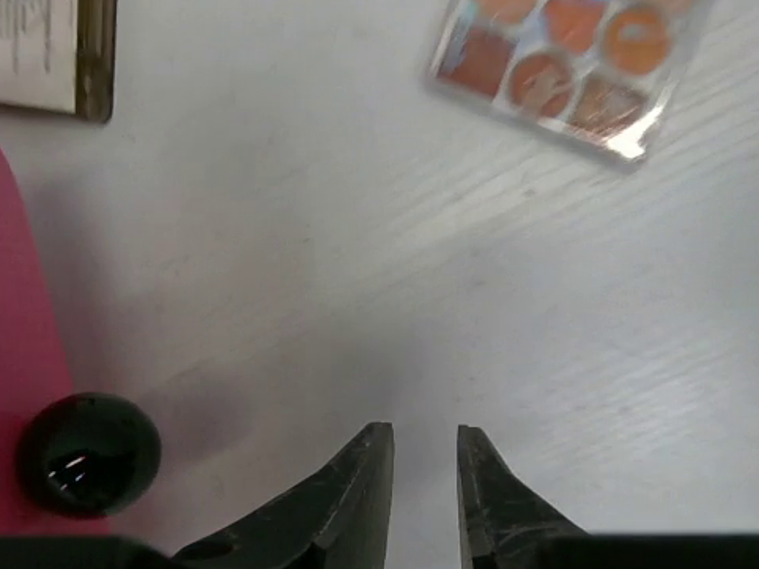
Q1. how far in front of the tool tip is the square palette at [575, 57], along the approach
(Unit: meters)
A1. 0.10 m ahead.

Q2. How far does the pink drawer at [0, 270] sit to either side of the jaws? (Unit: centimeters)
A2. 10 cm left, approximately.

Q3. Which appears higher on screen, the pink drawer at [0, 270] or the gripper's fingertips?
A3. In the picture, the pink drawer at [0, 270] appears higher than the gripper's fingertips.

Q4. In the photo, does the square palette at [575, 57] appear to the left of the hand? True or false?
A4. false

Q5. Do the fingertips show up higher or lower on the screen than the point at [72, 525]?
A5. The fingertips are higher in the picture.

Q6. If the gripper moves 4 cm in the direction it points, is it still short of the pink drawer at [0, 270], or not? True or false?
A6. false

